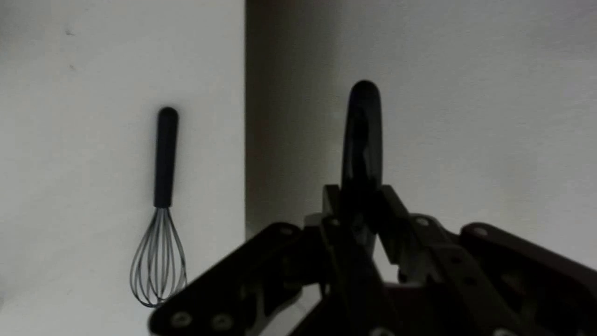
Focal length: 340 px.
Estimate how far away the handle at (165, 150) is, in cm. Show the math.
True size ≈ 13.0 cm
Edge pixels: (161, 207), (169, 106)
Size in the image = √((169 - 161)² + (207 - 106)²) = 101 px
Depth = focal length × true size / size in the image = 340 × 13.0 / 101 = 43.8 cm
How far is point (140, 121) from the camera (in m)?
0.41
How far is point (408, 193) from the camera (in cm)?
52.3
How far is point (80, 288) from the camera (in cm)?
42.3
